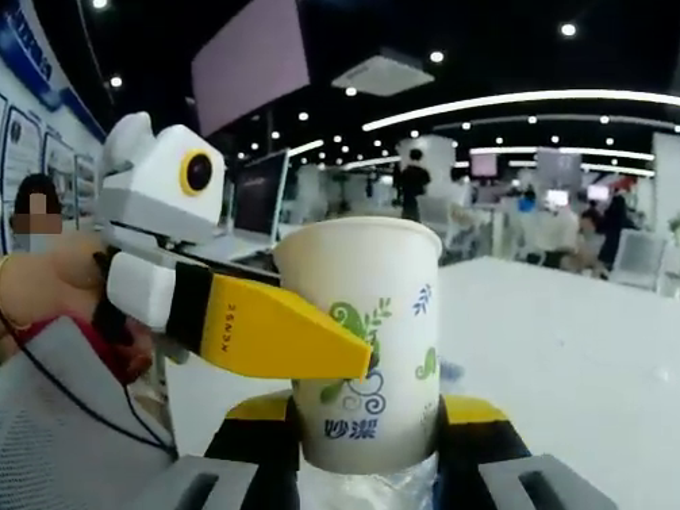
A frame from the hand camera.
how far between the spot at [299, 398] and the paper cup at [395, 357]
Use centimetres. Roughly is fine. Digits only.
4

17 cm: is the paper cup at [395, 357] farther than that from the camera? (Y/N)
N.

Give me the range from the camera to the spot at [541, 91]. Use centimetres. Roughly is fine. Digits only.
272

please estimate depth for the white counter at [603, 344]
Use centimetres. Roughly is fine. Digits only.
35

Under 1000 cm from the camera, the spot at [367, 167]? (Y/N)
Y.

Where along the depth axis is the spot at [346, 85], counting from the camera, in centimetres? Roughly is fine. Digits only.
321

